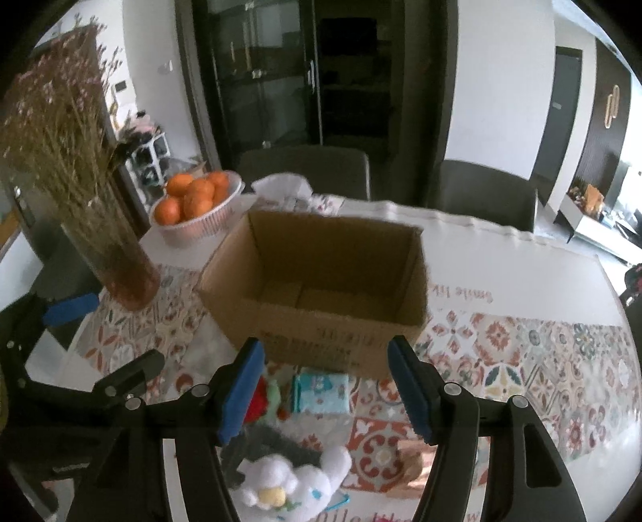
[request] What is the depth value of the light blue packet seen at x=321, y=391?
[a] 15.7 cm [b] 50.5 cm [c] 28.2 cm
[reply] [c]
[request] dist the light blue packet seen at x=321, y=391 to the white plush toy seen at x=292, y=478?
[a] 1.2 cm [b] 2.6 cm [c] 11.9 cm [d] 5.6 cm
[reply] [c]
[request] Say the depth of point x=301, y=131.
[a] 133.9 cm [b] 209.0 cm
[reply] [a]
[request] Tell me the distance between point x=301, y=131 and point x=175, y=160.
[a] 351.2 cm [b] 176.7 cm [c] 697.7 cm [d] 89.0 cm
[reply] [d]
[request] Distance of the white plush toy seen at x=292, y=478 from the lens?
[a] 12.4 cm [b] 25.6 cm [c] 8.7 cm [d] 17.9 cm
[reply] [d]
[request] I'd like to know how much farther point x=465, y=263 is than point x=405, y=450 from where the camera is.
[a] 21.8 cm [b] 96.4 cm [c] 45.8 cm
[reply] [a]
